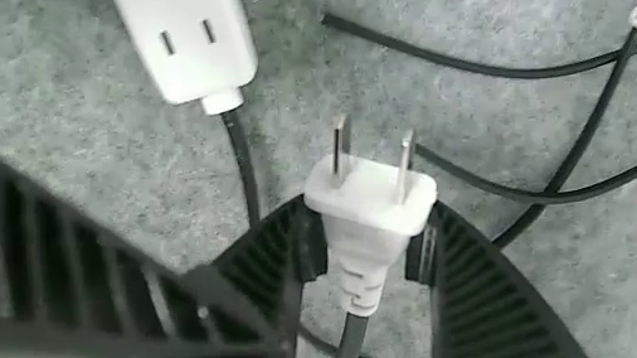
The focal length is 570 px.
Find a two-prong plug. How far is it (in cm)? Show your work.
Position in the image: (366, 197)
Opposite edges: (306, 184), (410, 237)
Apparent span = sqrt((410 - 306)^2 + (237 - 184)^2) = 117 px
True span: about 2.3 cm
Depth = focal length * true span / apparent span = 570 * 2.3 / 117 = 11.2 cm
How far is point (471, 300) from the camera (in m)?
0.095
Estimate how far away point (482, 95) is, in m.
0.202
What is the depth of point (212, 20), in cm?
16.1
